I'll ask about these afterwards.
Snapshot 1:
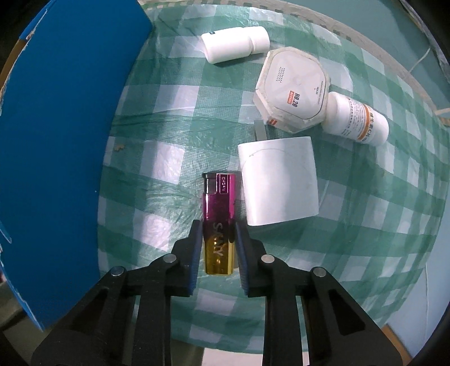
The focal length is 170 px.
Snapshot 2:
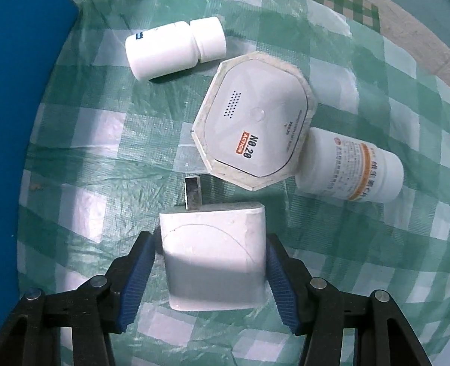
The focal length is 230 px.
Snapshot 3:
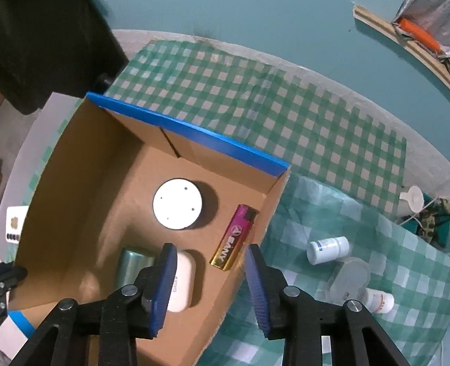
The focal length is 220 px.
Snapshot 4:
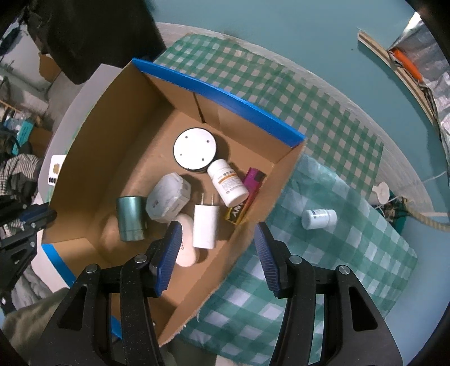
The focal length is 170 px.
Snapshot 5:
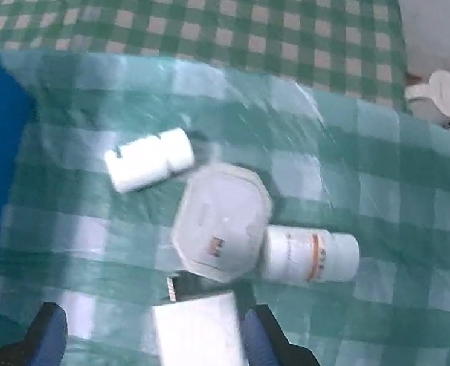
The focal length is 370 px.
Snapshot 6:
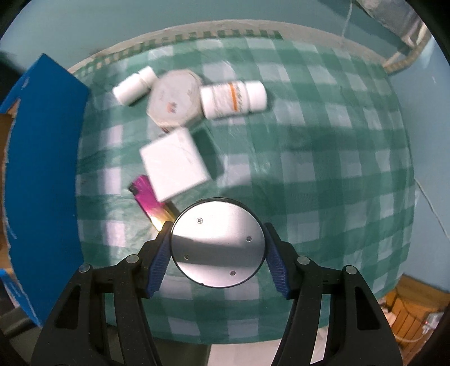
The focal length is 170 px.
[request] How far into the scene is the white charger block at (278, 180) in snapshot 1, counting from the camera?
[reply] about 9.6 centimeters
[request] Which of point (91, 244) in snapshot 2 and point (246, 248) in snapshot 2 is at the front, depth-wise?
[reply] point (246, 248) in snapshot 2
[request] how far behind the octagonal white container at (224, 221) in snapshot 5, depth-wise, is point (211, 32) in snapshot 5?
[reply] about 41.3 centimeters
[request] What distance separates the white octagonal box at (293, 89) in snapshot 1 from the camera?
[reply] about 9.6 centimeters
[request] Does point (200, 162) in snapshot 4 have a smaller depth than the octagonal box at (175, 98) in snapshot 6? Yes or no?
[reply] no
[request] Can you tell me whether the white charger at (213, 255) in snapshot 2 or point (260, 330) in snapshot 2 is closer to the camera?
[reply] the white charger at (213, 255) in snapshot 2
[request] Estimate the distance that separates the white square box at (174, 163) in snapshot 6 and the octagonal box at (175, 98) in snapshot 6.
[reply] about 6.5 centimeters
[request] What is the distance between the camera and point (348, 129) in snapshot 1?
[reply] about 8.9 centimeters
